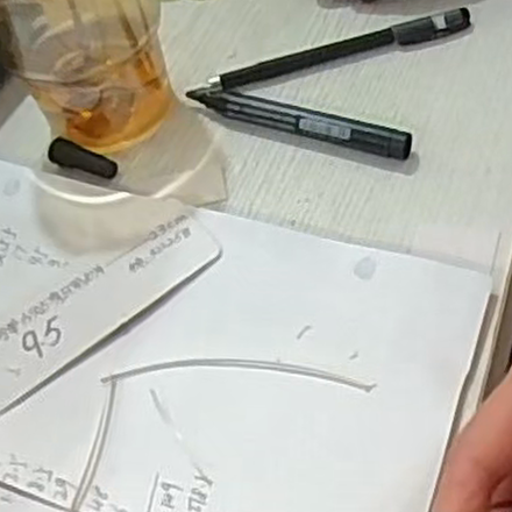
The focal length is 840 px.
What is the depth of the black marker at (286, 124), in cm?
41.3
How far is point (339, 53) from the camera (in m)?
0.450
